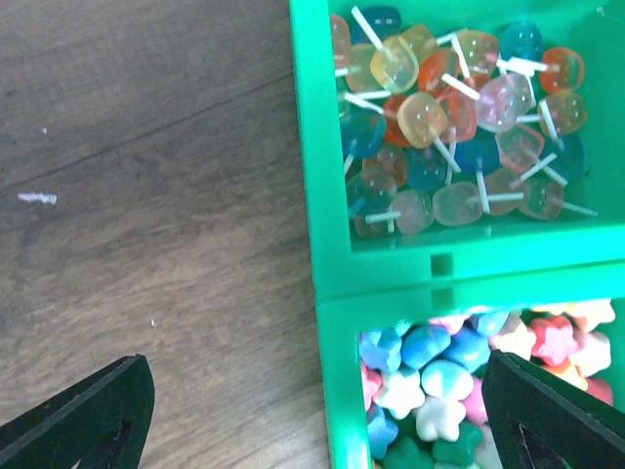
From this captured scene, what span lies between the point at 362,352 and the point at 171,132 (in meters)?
0.129

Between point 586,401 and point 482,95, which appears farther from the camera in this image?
point 482,95

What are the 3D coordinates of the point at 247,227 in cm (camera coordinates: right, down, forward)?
(-3.2, -0.5, 17.6)

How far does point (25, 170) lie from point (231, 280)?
10.0cm

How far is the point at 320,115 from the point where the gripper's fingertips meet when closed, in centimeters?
6.7

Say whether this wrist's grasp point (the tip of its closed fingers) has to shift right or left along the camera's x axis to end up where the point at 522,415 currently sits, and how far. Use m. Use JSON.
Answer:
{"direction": "right", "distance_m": 0.041}

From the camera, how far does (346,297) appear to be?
0.330ft

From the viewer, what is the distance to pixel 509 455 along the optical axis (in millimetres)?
82

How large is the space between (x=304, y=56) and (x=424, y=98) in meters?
0.086

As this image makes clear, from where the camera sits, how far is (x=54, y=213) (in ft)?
0.538

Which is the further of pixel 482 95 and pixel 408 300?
pixel 482 95

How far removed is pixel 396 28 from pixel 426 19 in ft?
0.077

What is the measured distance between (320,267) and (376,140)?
0.284ft

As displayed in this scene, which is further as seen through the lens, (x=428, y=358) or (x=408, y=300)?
(x=428, y=358)

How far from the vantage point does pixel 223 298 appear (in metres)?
0.175

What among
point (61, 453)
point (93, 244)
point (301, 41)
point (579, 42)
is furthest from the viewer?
point (579, 42)

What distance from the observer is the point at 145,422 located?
91mm

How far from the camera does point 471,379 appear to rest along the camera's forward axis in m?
0.173

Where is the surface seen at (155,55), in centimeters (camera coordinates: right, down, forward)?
(-7.2, -8.2, 17.0)

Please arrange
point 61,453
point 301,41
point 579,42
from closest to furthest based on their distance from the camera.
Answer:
point 61,453
point 301,41
point 579,42

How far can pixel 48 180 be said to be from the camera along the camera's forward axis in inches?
6.44

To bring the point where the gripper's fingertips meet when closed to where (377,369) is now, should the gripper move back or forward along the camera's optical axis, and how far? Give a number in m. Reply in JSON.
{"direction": "forward", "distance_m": 0.075}

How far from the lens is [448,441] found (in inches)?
6.69

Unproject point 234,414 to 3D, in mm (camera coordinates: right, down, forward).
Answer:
(-38, 82, 176)

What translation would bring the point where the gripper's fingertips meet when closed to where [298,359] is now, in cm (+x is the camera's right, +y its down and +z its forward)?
(-0.9, 2.2, 8.5)

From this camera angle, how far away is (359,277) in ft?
0.331

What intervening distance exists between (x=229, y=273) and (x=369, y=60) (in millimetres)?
113
